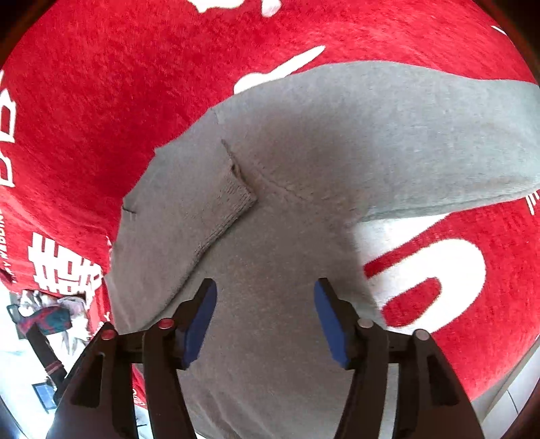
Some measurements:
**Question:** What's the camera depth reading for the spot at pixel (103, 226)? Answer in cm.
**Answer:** 35.1 cm

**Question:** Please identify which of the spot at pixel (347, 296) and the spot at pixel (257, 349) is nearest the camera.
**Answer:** the spot at pixel (347, 296)

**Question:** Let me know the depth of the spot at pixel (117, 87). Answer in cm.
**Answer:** 15.6 cm

